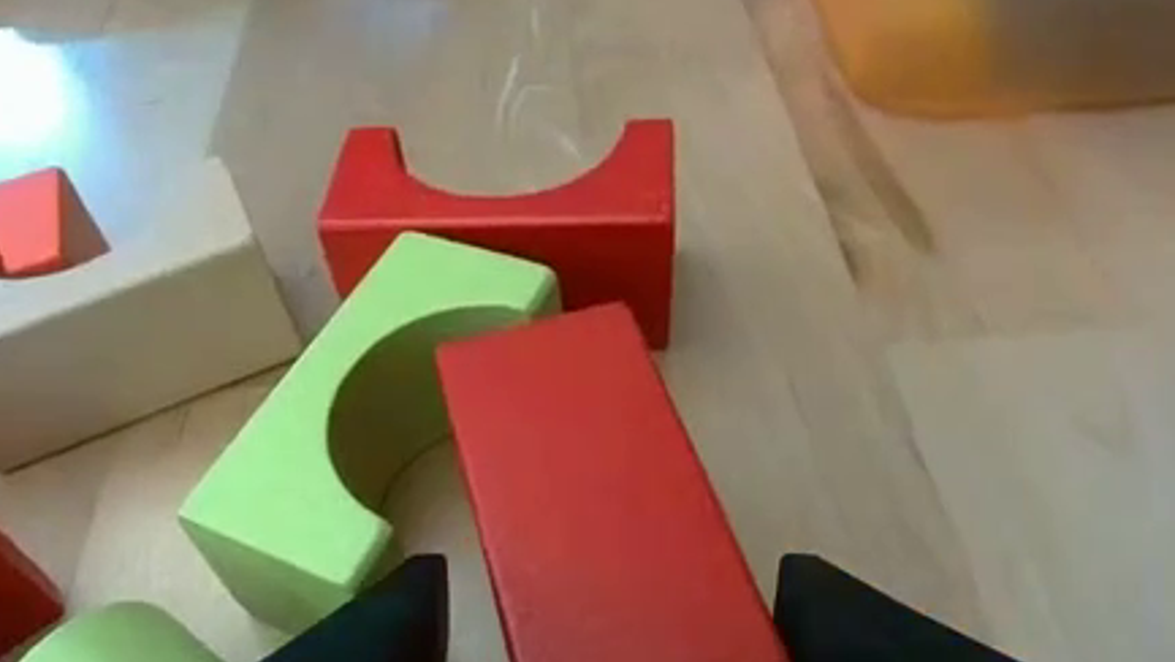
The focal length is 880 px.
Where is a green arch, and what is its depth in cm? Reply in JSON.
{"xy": [348, 419], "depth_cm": 12.9}
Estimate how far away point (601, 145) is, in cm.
20.2
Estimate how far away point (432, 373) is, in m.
0.140
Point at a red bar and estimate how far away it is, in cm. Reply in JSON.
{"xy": [606, 541], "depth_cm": 10.5}
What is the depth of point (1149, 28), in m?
0.176
